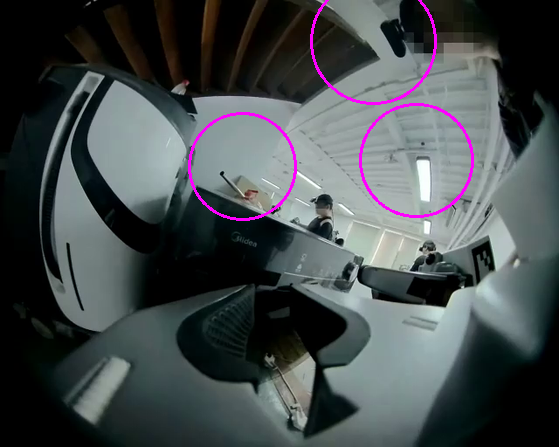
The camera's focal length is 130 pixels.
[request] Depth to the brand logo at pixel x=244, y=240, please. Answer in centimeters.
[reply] About 21.3 centimeters.
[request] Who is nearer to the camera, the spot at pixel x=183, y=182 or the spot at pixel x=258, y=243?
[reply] It looks like the spot at pixel x=258, y=243 is nearer.
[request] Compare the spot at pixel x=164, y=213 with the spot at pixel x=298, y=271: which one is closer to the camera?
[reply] The spot at pixel x=298, y=271 is in front.
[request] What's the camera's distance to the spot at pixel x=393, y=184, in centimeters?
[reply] It's 250.0 centimeters away.
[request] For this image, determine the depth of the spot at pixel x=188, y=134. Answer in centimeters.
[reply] Approximately 36.1 centimeters.
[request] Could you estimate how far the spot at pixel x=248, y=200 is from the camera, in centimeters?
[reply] I'd say 101.6 centimeters.
